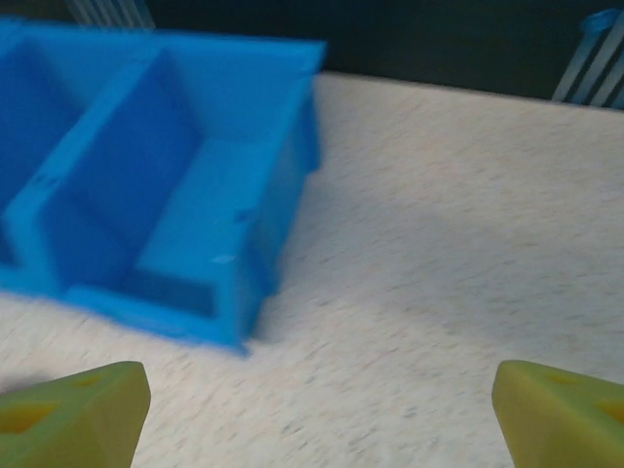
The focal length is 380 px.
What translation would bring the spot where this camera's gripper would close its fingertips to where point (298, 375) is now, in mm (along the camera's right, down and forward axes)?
(-12, 68, 192)

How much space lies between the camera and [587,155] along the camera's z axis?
363 millimetres

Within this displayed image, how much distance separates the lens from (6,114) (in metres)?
0.347

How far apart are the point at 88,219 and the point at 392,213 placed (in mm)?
249

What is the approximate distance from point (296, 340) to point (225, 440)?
0.085m

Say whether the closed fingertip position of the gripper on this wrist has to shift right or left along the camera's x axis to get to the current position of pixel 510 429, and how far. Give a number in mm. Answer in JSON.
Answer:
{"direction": "right", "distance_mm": 43}

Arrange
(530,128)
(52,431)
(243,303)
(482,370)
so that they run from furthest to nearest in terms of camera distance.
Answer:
(530,128) → (482,370) → (243,303) → (52,431)

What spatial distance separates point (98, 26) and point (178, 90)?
0.284 m

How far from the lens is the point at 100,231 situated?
29.4 centimetres

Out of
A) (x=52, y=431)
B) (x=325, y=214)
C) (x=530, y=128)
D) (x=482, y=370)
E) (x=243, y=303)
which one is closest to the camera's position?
(x=52, y=431)

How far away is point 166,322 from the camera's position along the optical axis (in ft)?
0.863

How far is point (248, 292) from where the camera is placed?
0.881 feet

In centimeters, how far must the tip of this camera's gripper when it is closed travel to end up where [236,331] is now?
16.3

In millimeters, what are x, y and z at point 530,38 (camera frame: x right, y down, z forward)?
(208, -191, 362)

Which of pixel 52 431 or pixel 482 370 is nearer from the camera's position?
pixel 52 431

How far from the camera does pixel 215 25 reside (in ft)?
1.525

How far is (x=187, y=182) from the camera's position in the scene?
15.22 inches

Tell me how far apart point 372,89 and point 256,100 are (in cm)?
15.4

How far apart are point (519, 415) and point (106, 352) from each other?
315 mm

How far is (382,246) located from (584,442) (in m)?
0.272

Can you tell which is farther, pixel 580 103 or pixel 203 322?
pixel 580 103

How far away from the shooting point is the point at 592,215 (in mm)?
329

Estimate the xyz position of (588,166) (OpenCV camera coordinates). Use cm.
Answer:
(26.0, -6.8, 35.7)

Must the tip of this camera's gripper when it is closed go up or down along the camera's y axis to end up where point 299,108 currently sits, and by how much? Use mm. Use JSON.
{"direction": "up", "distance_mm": 128}

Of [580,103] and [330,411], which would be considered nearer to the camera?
[330,411]

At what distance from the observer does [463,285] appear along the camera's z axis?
0.309m

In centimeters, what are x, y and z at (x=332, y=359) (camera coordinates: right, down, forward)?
(1.5, 9.2, 28.9)
